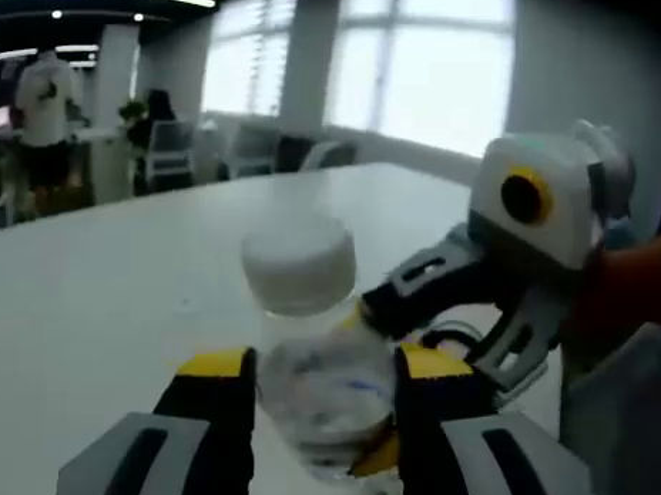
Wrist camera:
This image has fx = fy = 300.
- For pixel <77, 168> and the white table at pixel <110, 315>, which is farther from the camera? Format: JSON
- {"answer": "pixel <77, 168>"}
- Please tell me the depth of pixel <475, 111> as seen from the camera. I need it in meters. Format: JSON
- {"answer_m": 2.12}
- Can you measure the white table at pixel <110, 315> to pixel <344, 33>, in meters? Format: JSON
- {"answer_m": 3.16}
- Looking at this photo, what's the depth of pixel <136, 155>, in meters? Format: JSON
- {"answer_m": 2.32}
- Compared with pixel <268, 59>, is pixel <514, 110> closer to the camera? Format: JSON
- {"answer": true}
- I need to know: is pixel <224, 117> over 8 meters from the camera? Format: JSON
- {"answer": false}
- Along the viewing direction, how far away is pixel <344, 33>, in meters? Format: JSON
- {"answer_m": 2.51}
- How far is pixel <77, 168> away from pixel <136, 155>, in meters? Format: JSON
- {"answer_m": 0.63}
